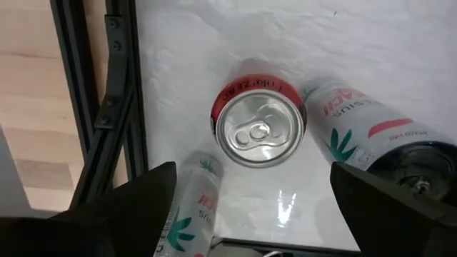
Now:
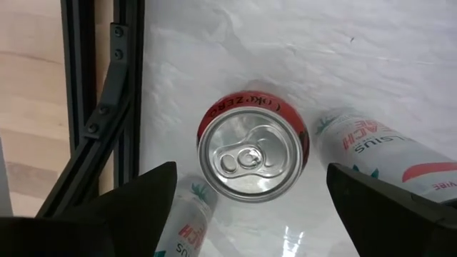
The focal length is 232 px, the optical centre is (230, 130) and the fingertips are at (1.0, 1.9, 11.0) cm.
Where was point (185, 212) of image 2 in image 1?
[198, 184]
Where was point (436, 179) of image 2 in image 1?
[392, 132]
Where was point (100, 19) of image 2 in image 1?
[89, 9]
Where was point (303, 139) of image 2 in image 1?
[302, 112]
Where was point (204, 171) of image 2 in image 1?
[222, 146]
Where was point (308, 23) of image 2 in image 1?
out of view
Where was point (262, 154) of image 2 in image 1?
[270, 127]
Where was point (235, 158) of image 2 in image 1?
[248, 133]
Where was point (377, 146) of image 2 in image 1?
[351, 111]
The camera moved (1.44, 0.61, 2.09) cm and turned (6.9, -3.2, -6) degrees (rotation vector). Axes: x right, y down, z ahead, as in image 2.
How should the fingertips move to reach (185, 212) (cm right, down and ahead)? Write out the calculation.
In image 1: (198, 184)
Lens distortion: small
With the camera's turn undone = (198, 184) rotated by (-6.9, 3.2, 6) degrees = (203, 211)
Disparity in x = 203 - 185 = 18 px
Pixels from centre = 203 - 230 = -27 px
Depth = (focal length * move right - pixels from centre * move ahead) / disparity = (232 * 1.44 - (-27) * 2.09) / 18 = (334.08 - (-56.43)) / 18 = 390.51 / 18 = 21.7 cm
Right of the camera = (x - centre x) * depth / focal length = (185 - 230) * 21.7 / 232 = -4.2 cm
Down from the camera = (y - centre y) * depth / focal length = (212 - 130) * 21.7 / 232 = 7.7 cm
Offset = (right, down, depth) - fingertips = (-4.2, 7.7, 21.7) - (1.0, 1.9, 11.0) = (-5.2, 5.8, 10.7) cm
Between the fingers? no
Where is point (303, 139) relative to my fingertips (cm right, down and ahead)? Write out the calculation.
In image 1: (302, 112)
Lens distortion: small, but the point shifts too little to triangulate reliably
Depth by eye ~ 11.8 cm
Right of the camera = (x - centre x) * depth / focal length = (303 - 230) * 11.8 / 232 = 3.7 cm
Down from the camera = (y - centre y) * depth / focal length = (139 - 130) * 11.8 / 232 = 0.5 cm
Offset = (right, down, depth) - fingertips = (3.7, 0.5, 11.8) - (1.0, 1.9, 11.0) = (2.7, -1.4, 0.8) cm
Between the fingers? maybe
